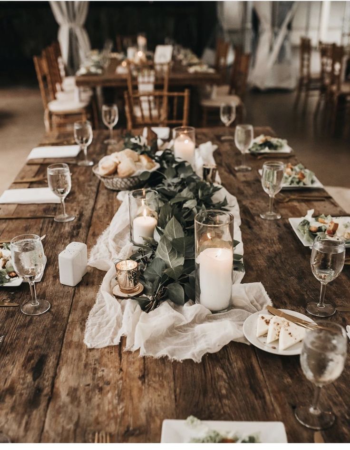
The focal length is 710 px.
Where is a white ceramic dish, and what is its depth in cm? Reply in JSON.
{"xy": [223, 426], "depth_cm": 129.1}
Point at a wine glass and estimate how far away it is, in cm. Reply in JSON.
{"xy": [30, 268], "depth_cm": 157.7}
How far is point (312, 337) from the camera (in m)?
1.272
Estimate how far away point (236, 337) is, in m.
1.502
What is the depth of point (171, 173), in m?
2.215
